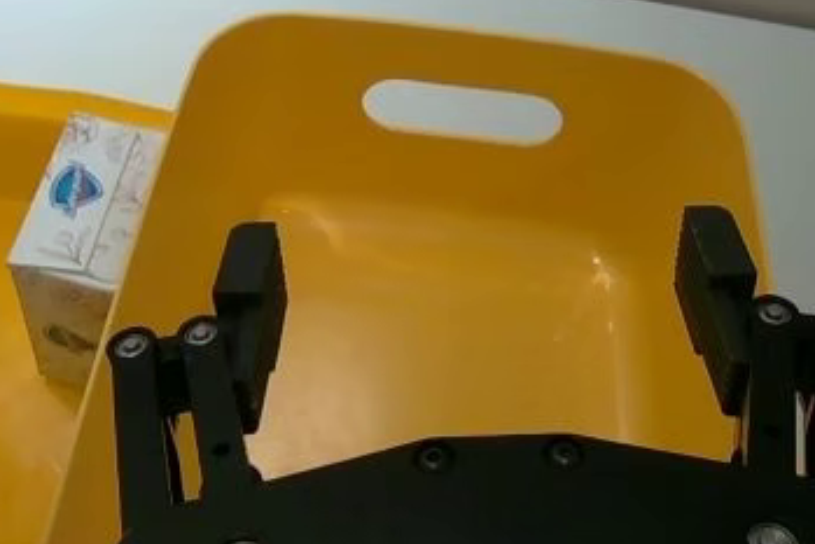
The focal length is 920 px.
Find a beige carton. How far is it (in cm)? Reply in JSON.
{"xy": [87, 236], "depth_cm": 28.7}
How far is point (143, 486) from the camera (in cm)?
13.4
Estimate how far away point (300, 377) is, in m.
0.377
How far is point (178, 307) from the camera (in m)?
0.320
